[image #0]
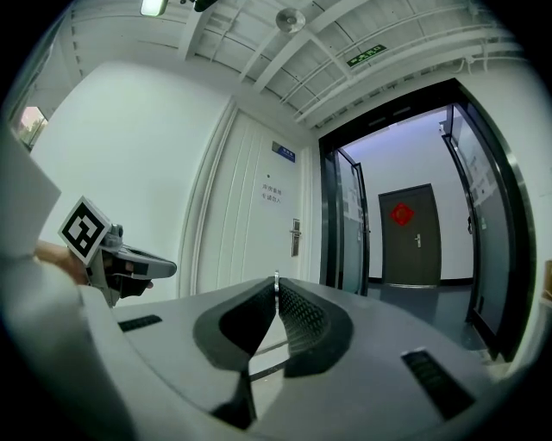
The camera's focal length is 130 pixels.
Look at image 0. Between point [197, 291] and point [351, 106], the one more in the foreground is point [197, 291].
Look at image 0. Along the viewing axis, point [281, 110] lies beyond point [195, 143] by 0.6 m.
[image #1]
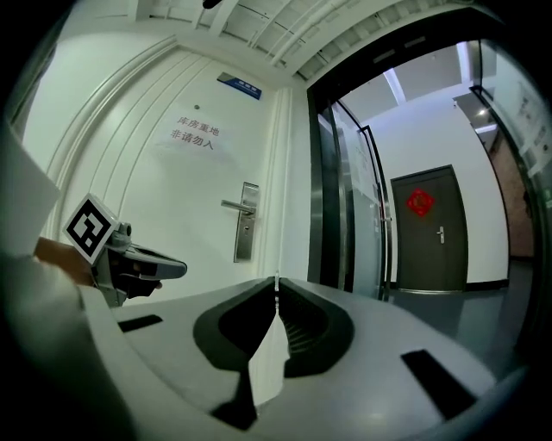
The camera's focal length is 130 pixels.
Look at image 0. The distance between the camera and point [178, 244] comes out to 0.6 m.
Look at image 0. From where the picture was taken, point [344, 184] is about 1.5 m away.
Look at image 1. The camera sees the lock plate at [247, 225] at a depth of 0.5 m.
